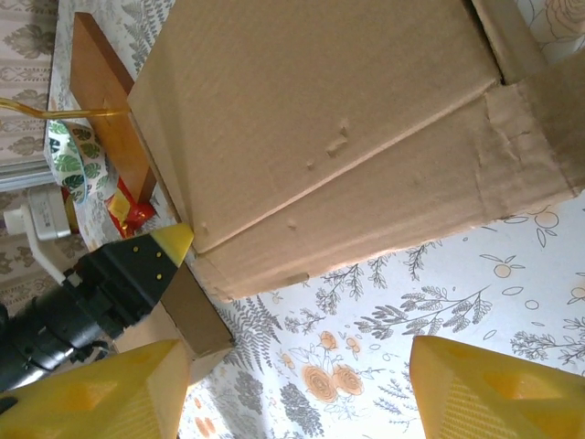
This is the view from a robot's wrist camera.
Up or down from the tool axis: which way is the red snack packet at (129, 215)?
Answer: down
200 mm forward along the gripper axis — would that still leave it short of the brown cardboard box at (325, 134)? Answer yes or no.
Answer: no
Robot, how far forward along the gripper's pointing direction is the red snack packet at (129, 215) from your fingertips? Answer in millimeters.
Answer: 368 mm
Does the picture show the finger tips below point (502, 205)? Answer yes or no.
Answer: yes
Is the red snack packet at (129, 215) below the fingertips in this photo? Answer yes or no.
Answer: no
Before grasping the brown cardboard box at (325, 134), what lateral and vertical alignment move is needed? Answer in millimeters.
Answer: right: 16 mm; up: 33 mm
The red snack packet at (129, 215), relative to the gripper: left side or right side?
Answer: left
